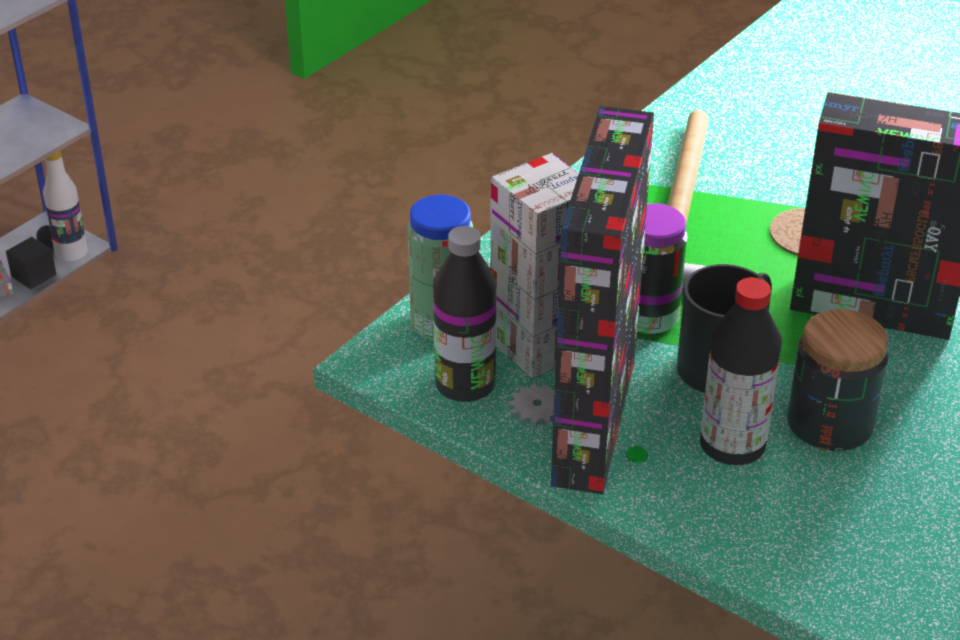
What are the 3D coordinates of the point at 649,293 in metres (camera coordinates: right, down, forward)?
(0.171, -0.027, 1.693)

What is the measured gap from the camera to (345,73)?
3.669m

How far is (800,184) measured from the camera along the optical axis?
1.944 meters

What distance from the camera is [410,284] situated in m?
1.699

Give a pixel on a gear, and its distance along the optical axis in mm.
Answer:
[528,406], 1638 mm

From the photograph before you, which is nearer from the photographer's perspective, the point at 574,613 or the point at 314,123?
the point at 574,613

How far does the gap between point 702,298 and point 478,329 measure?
24.0 cm

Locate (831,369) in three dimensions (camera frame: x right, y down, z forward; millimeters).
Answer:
(322, 45, 1541)

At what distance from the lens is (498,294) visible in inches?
65.83

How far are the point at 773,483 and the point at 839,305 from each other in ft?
0.855

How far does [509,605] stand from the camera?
8.210 feet

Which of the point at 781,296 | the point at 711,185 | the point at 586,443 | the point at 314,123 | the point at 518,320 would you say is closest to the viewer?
the point at 586,443

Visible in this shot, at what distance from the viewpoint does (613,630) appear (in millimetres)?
2466

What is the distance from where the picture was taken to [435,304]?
63.00 inches

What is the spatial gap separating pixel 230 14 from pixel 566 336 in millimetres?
2608

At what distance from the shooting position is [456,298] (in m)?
1.574

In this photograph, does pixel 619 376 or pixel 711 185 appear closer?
pixel 619 376

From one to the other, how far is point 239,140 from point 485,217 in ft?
1.878
